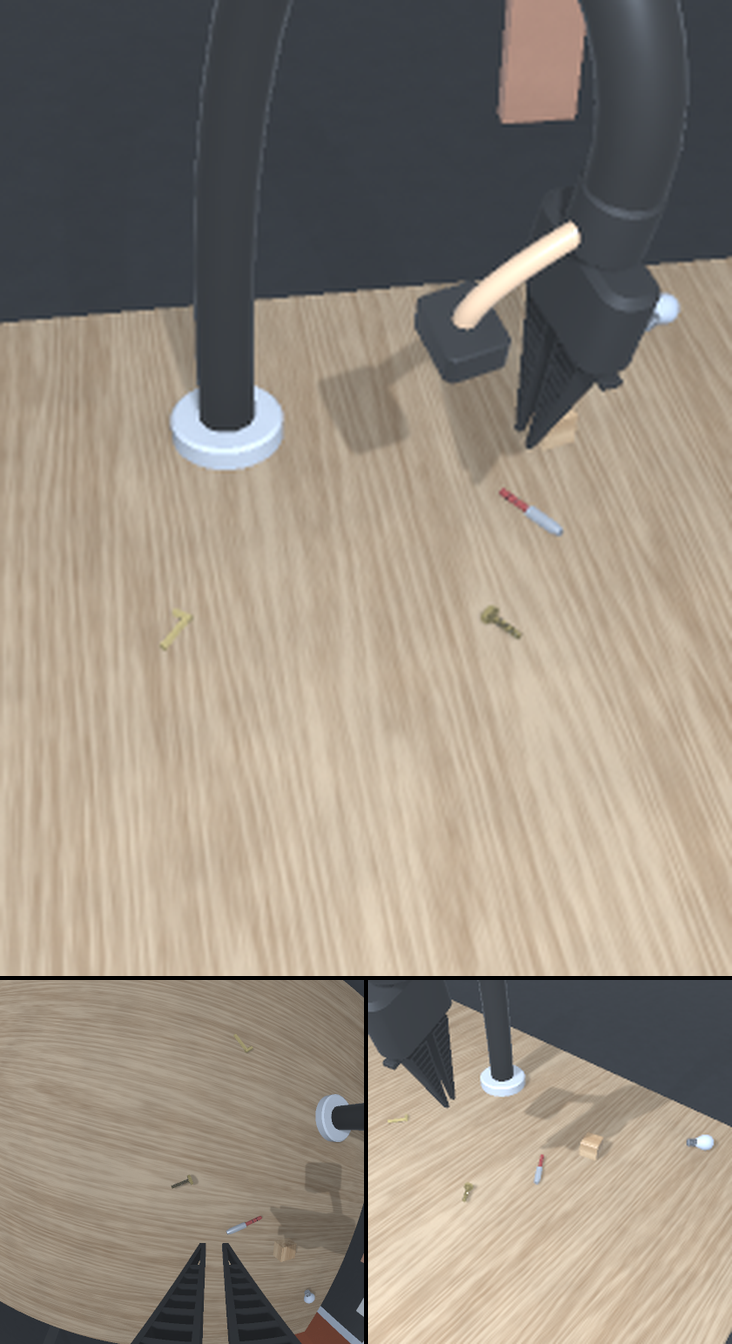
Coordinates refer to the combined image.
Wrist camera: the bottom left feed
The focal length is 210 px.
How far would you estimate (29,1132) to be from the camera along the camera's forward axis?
267 mm

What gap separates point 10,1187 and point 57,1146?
125 millimetres

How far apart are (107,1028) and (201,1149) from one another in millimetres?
233

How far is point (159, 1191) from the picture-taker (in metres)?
0.30

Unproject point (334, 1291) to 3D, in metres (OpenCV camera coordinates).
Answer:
(1.539, 1.450, 1.519)

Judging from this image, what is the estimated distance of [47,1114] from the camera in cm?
26.7

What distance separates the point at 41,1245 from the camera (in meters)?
0.29

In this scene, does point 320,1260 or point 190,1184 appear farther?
point 320,1260

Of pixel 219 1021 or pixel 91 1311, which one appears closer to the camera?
pixel 219 1021

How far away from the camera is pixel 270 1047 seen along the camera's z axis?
28.6 centimetres

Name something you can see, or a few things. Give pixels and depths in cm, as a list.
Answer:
- plug (242, 1226): 30.8 cm
- bulb (308, 1297): 34.1 cm
- hex key (242, 1044): 27.6 cm
- bolt (184, 1182): 29.1 cm

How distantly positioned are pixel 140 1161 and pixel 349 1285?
2.72m

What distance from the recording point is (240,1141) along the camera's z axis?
0.30 metres

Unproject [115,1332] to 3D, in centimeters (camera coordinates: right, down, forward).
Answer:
(-15.7, 34.9, 32.4)

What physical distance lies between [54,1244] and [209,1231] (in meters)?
0.26

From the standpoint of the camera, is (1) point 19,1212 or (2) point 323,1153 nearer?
(1) point 19,1212

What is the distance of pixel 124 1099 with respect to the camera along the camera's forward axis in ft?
0.91

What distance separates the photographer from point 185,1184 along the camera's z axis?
0.985 feet
